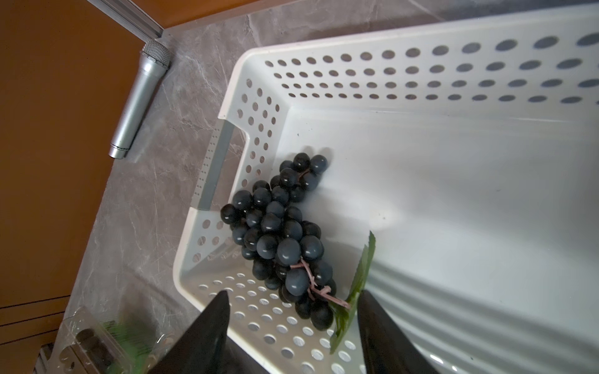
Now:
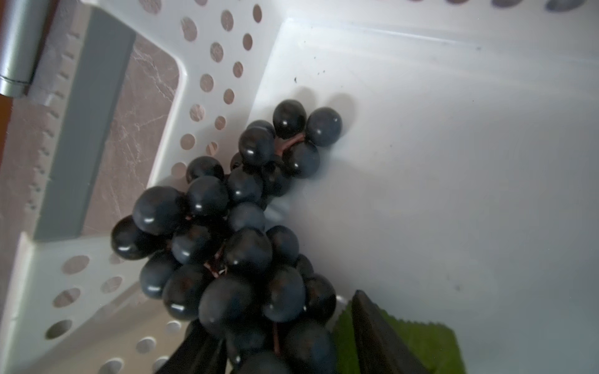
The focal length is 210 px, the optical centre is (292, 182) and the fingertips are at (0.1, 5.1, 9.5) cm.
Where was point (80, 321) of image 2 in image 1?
[203, 256]
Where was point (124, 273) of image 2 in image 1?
[220, 235]
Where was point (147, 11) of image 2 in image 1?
[239, 117]
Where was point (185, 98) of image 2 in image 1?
[248, 148]
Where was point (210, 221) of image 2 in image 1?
[262, 208]
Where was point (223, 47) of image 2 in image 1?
[263, 125]
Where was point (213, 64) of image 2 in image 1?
[259, 132]
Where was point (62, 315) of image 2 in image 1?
[198, 250]
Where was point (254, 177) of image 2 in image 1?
[284, 190]
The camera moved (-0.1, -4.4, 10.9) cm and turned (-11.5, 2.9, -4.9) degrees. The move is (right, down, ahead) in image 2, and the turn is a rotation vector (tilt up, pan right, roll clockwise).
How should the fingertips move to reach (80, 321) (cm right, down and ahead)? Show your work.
Match in image 1: (203, 256)
Lens distortion: small
Corrected for the turn = (203, 256) rotated by (11.5, -2.9, 4.9) degrees = (190, 204)
Disparity in y = 204 - 321 = -117 px
Pixels from centre = 204 - 182 = 22 px
Depth = (focal length * move down - pixels from centre * move ahead) / disparity = (210 * (-4.4) - 22 * 10.9) / (-117) = (-924 - 239.8) / (-117) = -1163.8 / (-117) = 9.9 cm
Right of the camera ~ -10.0 cm
Down from the camera ~ 6.1 cm
Offset = (right, down, depth) - fingertips = (-10.0, 6.1, 9.9) - (0.1, 5.1, 9.5) = (-10.1, 1.0, 0.4) cm
If I closed now, would that point be between the fingertips? no
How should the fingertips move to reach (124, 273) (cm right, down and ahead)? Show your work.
Match in image 1: (220, 235)
Lens distortion: small
Corrected for the turn = (220, 235) rotated by (11.5, -2.9, 4.9) degrees = (208, 186)
Disparity in y = 186 - 273 = -87 px
Pixels from centre = 186 - 182 = 4 px
Depth = (focal length * move down - pixels from centre * move ahead) / disparity = (210 * (-4.4) - 4 * 10.9) / (-87) = (-924 - 43.6) / (-87) = -967.6 / (-87) = 11.1 cm
Right of the camera ~ -8.9 cm
Down from the camera ~ 4.5 cm
Offset = (right, down, depth) - fingertips = (-8.9, 4.5, 11.1) - (0.1, 5.1, 9.5) = (-9.0, -0.6, 1.6) cm
If I closed now, would that point be between the fingertips? no
